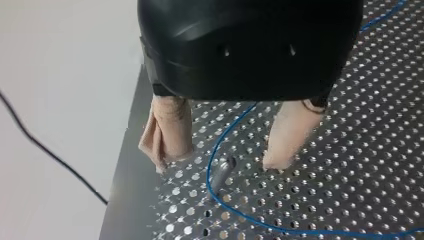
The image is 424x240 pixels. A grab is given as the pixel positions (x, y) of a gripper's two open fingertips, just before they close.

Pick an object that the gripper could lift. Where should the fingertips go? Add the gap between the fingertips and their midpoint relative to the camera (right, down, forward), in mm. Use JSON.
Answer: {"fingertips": [[201, 165], [243, 182]], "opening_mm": 34, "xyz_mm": [6, 34, 230]}

